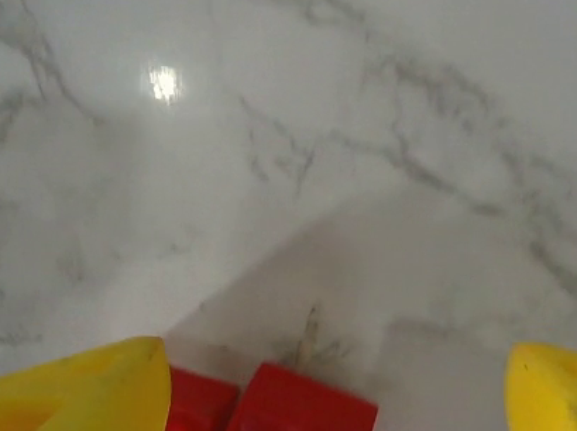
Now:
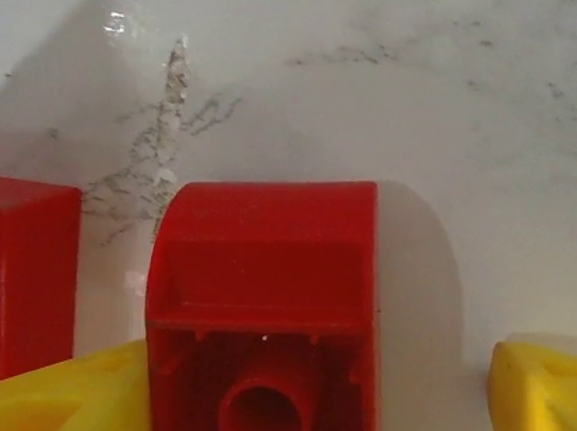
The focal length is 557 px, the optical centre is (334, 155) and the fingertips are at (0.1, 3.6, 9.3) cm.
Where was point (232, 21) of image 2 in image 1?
[354, 294]
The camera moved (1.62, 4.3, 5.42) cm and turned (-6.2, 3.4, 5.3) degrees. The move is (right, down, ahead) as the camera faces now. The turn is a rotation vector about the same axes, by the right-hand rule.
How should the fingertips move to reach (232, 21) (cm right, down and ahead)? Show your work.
In image 1: (354, 294)
Lens distortion: small
With the camera's turn undone = (354, 294) rotated by (6.2, -3.4, -5.3) degrees = (331, 231)
Parallax in y = 231 - 21 = 210 px
Pixels from centre = 231 - 155 = 76 px
Depth = (focal length × move down - pixels from centre × move ahead) / parallax = (557 × 4.3 - 76 × 5.42) / 210 = (2395.1 - 411.92) / 210 = 1983.18 / 210 = 9.4 cm
Right of the camera = (x - centre x) × depth / focal length = (232 - 334) × 9.4 / 557 = -1.7 cm
Down from the camera = (y - centre y) × depth / focal length = (21 - 155) × 9.4 / 557 = -2.3 cm
From the fingertips = (right, down, depth) - fingertips = (-1.7, -2.3, 9.4) - (0.1, 3.6, 9.3) = (-1.8, -5.9, 0.1) cm
Between the fingers? no
